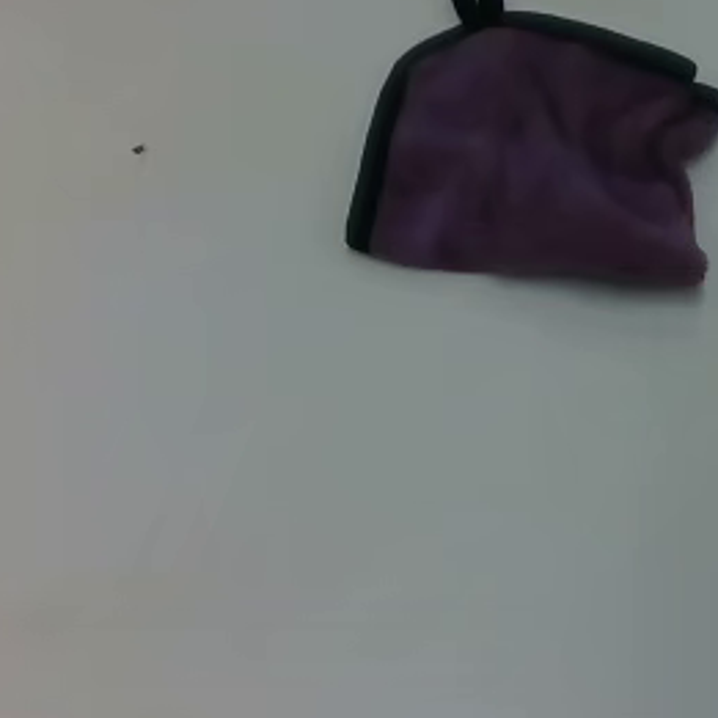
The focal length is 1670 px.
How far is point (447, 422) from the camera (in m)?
0.53
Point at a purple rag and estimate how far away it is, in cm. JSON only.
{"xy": [537, 138], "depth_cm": 57.5}
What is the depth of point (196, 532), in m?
0.50
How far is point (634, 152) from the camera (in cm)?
57.4
